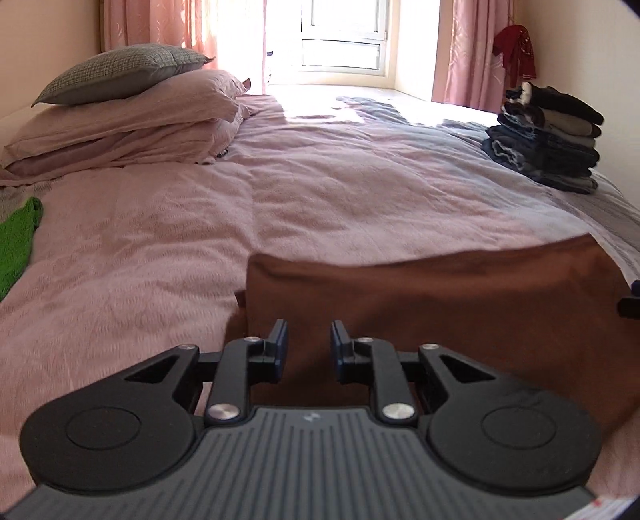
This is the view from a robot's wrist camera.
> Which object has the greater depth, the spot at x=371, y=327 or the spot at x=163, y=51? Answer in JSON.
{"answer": "spot at x=163, y=51"}
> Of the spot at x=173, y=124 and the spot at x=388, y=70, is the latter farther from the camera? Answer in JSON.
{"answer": true}
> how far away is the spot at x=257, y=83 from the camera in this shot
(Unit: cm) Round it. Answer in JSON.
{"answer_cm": 150}
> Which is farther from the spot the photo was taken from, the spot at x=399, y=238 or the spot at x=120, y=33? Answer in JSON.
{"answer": "spot at x=120, y=33"}
